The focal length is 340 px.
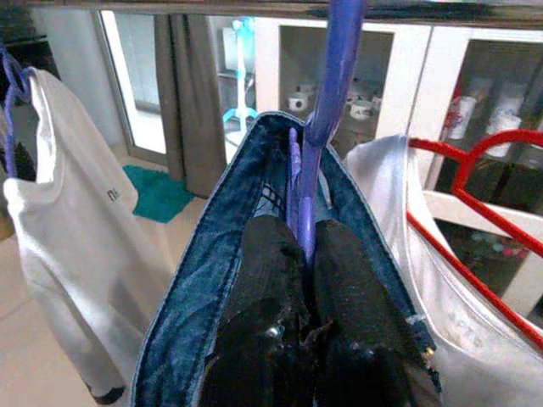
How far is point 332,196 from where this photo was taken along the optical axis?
18.0cm

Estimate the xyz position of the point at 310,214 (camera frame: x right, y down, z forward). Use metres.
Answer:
(0.010, 0.004, 0.089)

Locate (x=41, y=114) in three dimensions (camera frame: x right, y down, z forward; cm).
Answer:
(-25.7, -9.5, 38.5)

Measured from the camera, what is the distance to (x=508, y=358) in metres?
0.24

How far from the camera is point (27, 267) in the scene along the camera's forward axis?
32.6 centimetres

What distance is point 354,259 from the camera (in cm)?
7.4

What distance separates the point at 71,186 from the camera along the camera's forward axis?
402 mm

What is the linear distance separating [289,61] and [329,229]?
0.78 metres

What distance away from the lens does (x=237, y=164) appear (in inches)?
7.45

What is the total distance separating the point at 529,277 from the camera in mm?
781

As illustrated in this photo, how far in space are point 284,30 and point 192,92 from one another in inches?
22.91

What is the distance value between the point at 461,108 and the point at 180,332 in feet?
2.45

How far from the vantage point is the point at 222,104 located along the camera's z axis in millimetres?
1358

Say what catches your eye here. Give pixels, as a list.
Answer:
- purple hanger (331, 102)

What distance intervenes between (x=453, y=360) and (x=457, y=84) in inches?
22.83

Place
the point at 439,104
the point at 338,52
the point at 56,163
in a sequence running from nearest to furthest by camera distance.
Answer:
1. the point at 338,52
2. the point at 56,163
3. the point at 439,104

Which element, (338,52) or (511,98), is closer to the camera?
(338,52)

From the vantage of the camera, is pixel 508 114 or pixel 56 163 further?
pixel 508 114
